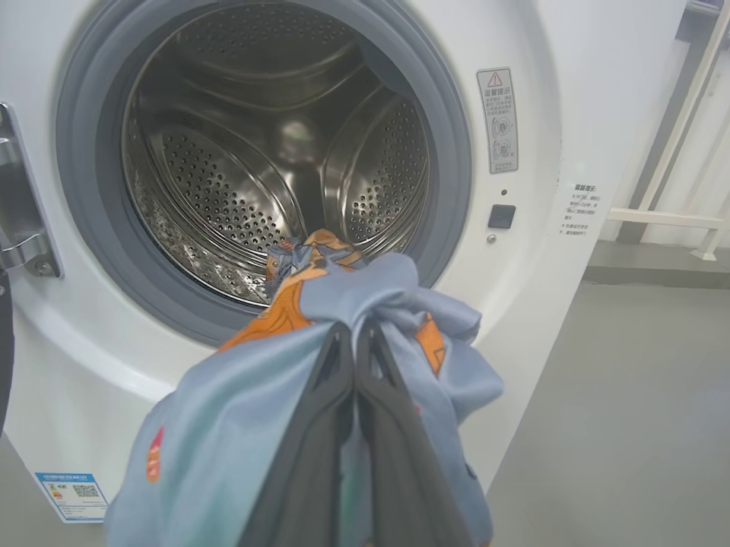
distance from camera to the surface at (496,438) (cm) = 46.9
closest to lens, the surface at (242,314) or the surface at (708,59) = surface at (242,314)
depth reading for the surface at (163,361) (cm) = 36.7
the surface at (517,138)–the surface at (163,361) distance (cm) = 38.9
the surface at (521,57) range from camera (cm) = 26.7
